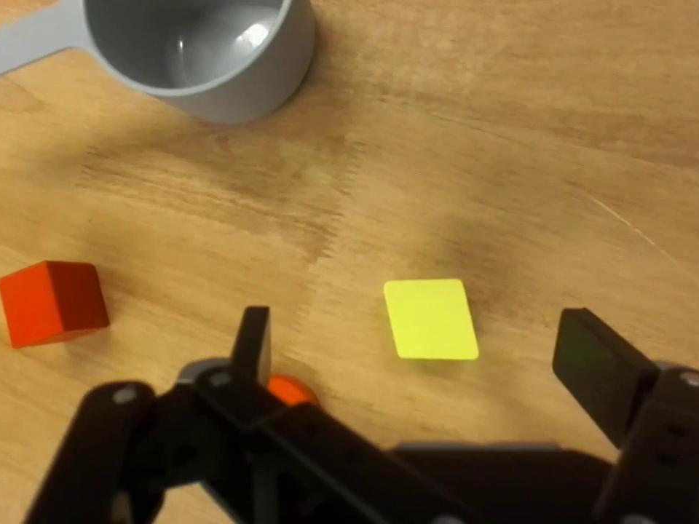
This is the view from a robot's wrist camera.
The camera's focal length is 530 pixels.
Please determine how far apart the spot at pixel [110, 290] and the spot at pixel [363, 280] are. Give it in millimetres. 124 mm.
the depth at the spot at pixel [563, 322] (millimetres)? 160 mm.
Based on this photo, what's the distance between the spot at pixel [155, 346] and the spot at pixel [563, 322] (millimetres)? 177 mm.
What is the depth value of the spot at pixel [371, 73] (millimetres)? 235 mm.
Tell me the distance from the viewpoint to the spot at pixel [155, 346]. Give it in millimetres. 246 mm.
